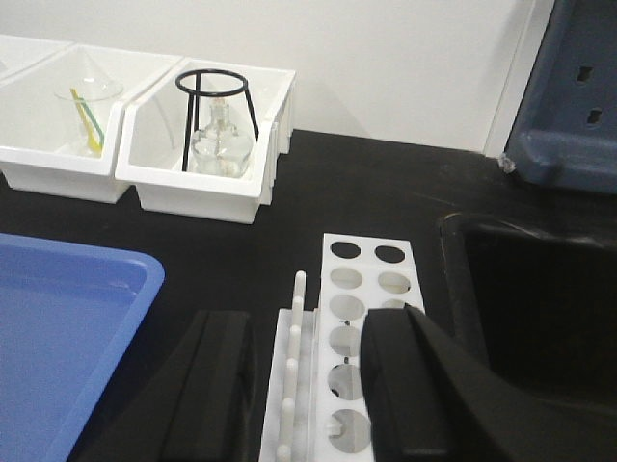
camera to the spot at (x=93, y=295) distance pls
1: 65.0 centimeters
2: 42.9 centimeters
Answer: 2
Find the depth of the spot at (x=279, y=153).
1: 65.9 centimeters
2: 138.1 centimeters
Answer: 1
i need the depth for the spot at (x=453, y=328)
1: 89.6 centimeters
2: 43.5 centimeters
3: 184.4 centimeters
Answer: 2
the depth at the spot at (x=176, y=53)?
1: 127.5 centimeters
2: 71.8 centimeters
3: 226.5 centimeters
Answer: 2
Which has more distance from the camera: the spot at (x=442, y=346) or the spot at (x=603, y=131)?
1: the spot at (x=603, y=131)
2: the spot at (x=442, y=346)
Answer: 1
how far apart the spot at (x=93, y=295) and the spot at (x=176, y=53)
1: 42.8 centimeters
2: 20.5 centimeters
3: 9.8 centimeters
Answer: 1
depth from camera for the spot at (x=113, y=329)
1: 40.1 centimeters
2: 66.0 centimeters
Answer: 1
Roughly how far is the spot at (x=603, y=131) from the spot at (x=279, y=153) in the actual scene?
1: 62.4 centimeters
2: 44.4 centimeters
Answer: 2
